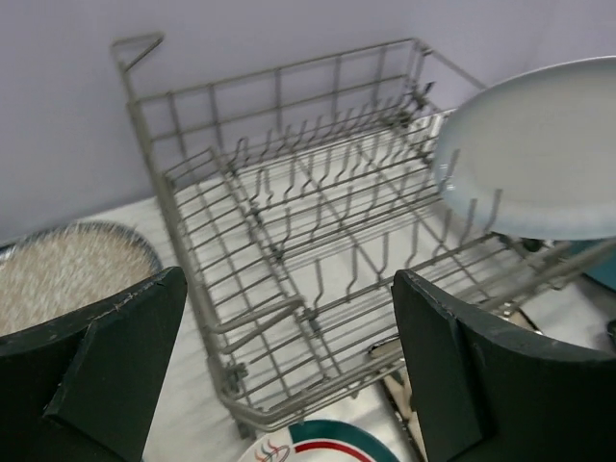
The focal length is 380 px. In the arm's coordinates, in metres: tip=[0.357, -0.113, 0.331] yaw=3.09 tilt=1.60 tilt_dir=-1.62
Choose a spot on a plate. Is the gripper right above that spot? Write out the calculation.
Plate: pixel (526, 149)
Going straight down, the gripper lands at: (288, 409)
Offset right in the picture ≈ 0.278 m
Offset up in the picture ≈ 0.291 m
Picture right, in the arm's axes = (cos(yaw), sin(yaw)) = (cos(3.09), sin(3.09)) = (-0.999, 0.052)
Picture up, in the arm's axes = (-sin(yaw), cos(yaw)) = (-0.052, -0.999)
Move = offset right · picture right + offset up · picture up = 0.278 · (-0.999, 0.052) + 0.291 · (-0.052, -0.999) = (-0.293, -0.276) m
Goal = tip + move = (0.357, -0.113) + (-0.293, -0.276) = (0.064, -0.389) m
Distance to move = √((-0.293)² + (-0.276)²) = 0.403 m
Lined up (within 0.02 m)? 0.403 ≥ 0.02, so no
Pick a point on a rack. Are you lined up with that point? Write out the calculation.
Rack: pixel (294, 218)
Going straight down, the gripper lands at: (288, 409)
Offset right in the picture ≈ -0.002 m
Offset up in the picture ≈ 0.322 m
Picture right, in the arm's axes = (cos(yaw), sin(yaw)) = (cos(3.09), sin(3.09)) = (-0.999, 0.052)
Picture up, in the arm's axes = (-sin(yaw), cos(yaw)) = (-0.052, -0.999)
Move = offset right · picture right + offset up · picture up = -0.002 · (-0.999, 0.052) + 0.322 · (-0.052, -0.999) = (-0.015, -0.322) m
Goal = tip + move = (0.357, -0.113) + (-0.015, -0.322) = (0.342, -0.435) m
Distance to move = √((-0.015)² + (-0.322)²) = 0.322 m
Lined up (within 0.02 m)? 0.322 ≥ 0.02, so no
